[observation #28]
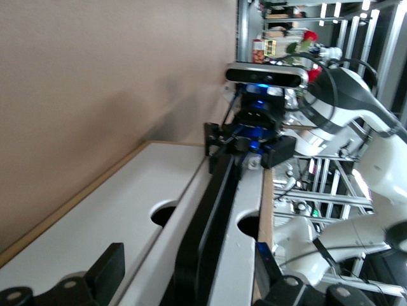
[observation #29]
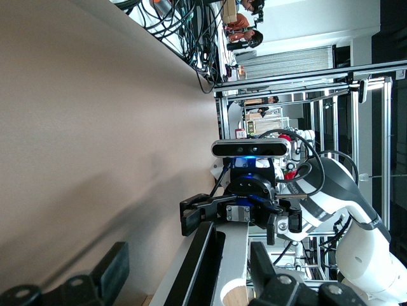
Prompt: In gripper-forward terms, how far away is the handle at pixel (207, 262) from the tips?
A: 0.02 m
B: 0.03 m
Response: B: 0.03 m

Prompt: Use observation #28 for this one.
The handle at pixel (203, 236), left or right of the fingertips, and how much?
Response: right 0.01 m

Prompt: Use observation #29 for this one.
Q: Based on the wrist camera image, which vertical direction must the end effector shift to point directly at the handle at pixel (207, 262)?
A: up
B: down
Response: B: down

